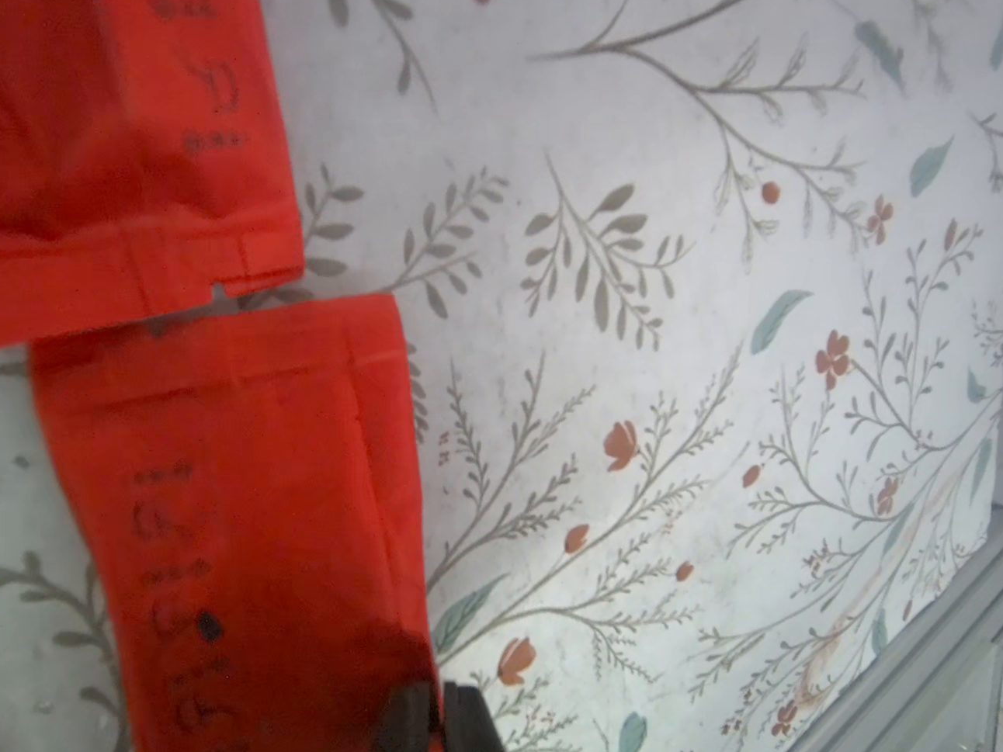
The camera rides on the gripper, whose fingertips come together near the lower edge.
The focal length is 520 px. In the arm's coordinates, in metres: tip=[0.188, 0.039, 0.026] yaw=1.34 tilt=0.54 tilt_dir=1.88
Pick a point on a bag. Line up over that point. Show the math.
Bag: at (29, 132)
Going straight down, the gripper lands at: (424, 698)
Gap right in the image ≈ -0.051 m
Gap up in the image ≈ 0.088 m
Image right, in the arm's axes = (cos(yaw), sin(yaw)) = (cos(1.34), sin(1.34)) = (0.229, 0.973)
Image up, in the arm's axes = (-sin(yaw), cos(yaw)) = (-0.973, 0.229)
Move = gap right × image right + gap up × image up = -0.051 × (0.229, 0.973) + 0.088 × (-0.973, 0.229) = (-0.097, -0.029) m
Target = tip + move = (0.188, 0.039) + (-0.097, -0.029) = (0.091, 0.010) m
Length of the move = √((-0.097)² + (-0.029)²) = 0.101 m
Lined up to begin with (within 0.02 m)? 0.101 ≥ 0.02, so no
